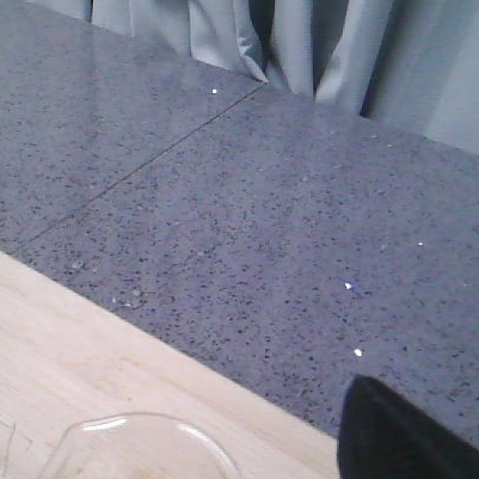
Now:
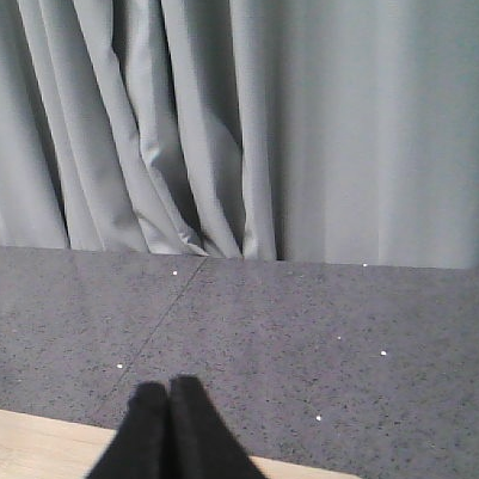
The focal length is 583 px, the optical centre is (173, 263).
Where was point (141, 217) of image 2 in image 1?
[193, 1]
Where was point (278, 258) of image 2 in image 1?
[362, 113]
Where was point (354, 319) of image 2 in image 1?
[449, 224]
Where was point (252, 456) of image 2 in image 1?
[237, 380]
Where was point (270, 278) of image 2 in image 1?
[343, 136]
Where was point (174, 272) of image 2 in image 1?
[214, 91]
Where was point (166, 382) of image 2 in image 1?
[148, 230]
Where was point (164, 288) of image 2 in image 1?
[193, 105]
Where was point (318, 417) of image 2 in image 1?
[357, 351]
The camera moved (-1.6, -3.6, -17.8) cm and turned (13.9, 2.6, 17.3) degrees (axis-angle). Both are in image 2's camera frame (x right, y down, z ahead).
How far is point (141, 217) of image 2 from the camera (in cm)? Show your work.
Match in image 1: (193, 1)
Lens distortion: small
Corrected for the turn = (193, 1) rotated by (-13.9, -2.6, -17.3) degrees = (113, 164)
Parallax in y = 164 − 217 = -53 px
Pixels from centre = 164 − 263 = -99 px
Depth = (focal length × move down − pixels from centre × move ahead) ÷ parallax = (583 × (-3.6) − (-99) × (-17.8)) ÷ (-53) = (-2098.8 − 1762.2) ÷ (-53) = -3861 ÷ (-53) = 72.8 cm
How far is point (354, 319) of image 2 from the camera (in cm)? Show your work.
Match in image 1: (449, 224)
Lens distortion: small
Corrected for the turn = (449, 224) rotated by (-13.9, -2.6, -17.3) degrees = (414, 288)
Parallax in x = 414 − 354 = 60 px
Pixels from centre = 414 − 173 = 241 px
Depth = (focal length × move right − pixels from centre × move ahead) ÷ parallax = (583 × (-1.6) − 241 × (-17.8)) ÷ 60 = (-932.8 − (-4289.8)) ÷ 60 = 3357 ÷ 60 = 56.0 cm
